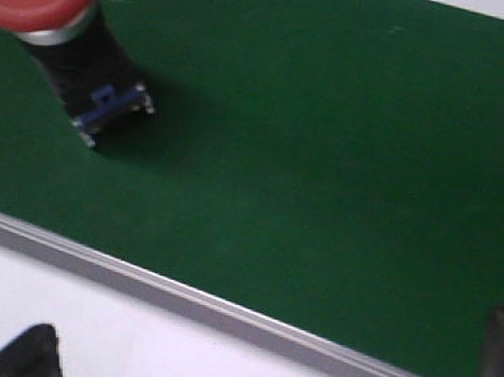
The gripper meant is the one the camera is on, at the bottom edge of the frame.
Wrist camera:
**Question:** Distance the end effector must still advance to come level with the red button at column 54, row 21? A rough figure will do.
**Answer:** roughly 9 cm

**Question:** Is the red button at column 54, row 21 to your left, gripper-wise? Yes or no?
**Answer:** yes

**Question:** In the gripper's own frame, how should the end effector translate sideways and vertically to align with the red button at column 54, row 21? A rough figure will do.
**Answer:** 6 cm left / 5 cm up

